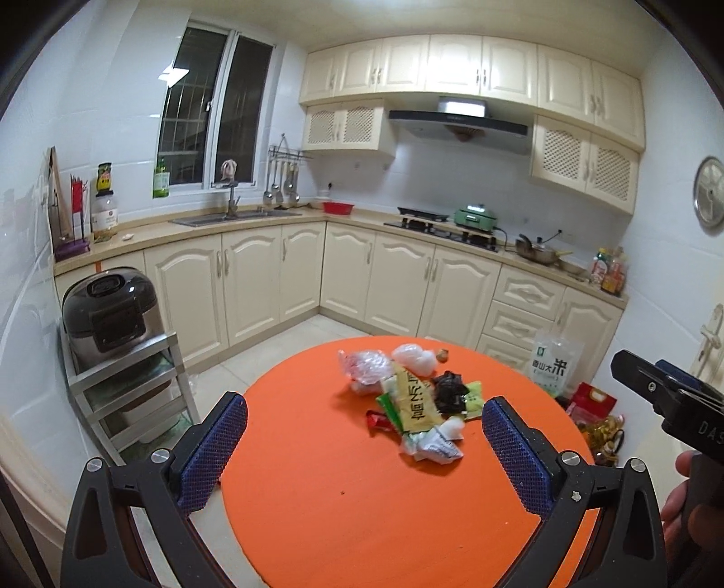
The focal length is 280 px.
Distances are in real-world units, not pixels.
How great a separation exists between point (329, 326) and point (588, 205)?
2.159 m

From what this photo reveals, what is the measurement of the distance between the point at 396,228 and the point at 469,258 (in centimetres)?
51.2

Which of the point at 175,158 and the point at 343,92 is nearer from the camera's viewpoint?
the point at 175,158

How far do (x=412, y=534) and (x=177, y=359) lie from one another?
0.793 meters

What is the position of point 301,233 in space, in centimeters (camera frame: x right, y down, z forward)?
(-42.5, -57.2, 185.5)

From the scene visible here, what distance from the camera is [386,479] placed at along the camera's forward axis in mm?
281

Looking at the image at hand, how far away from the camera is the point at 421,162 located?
2.070m

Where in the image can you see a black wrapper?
(450,391)

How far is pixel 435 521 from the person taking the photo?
0.774 ft

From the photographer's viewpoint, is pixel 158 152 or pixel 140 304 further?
pixel 158 152

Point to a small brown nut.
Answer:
(443, 355)

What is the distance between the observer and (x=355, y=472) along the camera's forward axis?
28.4 cm

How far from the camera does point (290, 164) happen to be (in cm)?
218.0

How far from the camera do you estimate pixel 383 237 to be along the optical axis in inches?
74.43

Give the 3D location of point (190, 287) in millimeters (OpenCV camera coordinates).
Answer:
(-875, -151, 1251)

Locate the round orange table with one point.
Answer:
[362,507]

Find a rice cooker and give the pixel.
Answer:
[110,312]

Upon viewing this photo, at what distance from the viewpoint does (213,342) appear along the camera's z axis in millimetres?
1478

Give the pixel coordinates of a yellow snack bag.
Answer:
(414, 400)

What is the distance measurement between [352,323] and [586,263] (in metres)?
1.773

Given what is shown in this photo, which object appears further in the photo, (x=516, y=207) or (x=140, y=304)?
(x=516, y=207)

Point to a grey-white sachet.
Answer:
(437, 447)

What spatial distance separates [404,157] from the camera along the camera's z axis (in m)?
2.119
